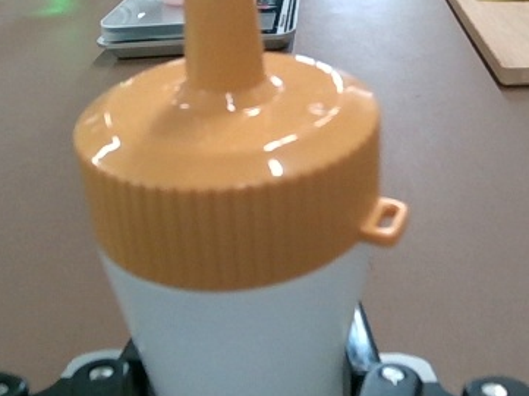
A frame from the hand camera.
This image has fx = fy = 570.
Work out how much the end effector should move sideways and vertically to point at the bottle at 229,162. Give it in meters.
The sideways and vertical offset from the gripper's axis to the bottle at 229,162 is 0.001 m to the left and 0.062 m up.
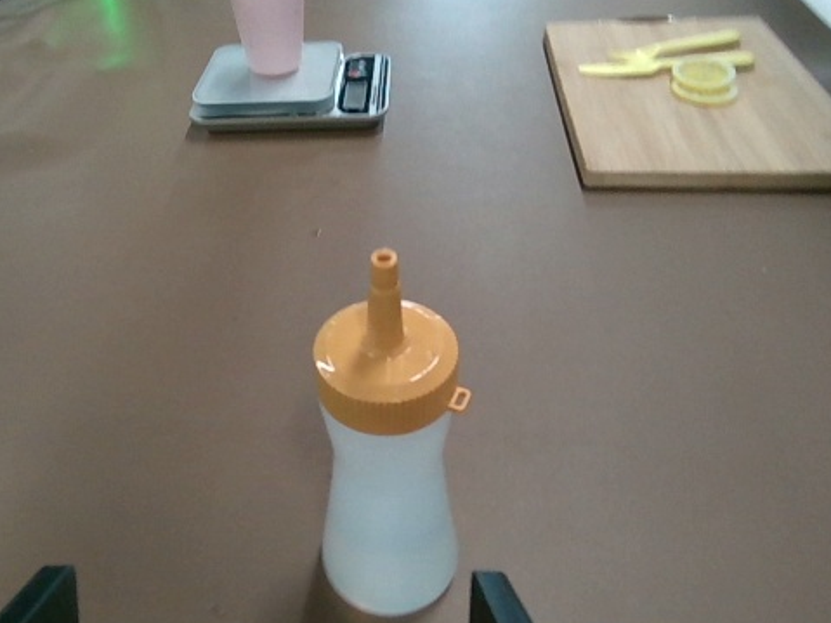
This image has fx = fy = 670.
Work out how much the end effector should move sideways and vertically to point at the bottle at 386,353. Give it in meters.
The sideways and vertical offset from the gripper's axis to the bottle at 386,353 is 0.034 m to the right and 0.046 m up.
